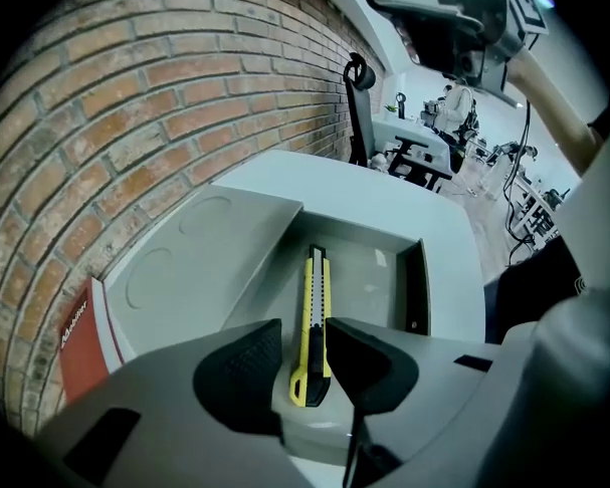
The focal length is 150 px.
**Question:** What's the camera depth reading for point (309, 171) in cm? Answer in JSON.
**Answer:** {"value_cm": 34.4}

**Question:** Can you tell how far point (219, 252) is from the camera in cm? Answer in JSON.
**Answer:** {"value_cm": 14.1}

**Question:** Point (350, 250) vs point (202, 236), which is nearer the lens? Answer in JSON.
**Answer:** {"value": "point (202, 236)"}

